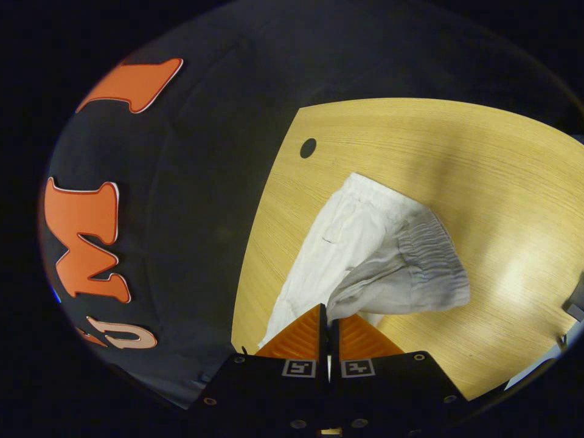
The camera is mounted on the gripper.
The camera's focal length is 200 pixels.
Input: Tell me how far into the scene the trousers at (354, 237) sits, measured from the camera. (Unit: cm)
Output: 28.2 cm.
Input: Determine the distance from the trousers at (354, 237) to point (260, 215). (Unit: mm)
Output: 339 mm.
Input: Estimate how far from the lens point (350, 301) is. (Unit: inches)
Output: 4.9 in.
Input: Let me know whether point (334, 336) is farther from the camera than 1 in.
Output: Yes.
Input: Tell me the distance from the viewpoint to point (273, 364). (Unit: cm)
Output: 6.1 cm.
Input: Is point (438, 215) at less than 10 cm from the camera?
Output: No.
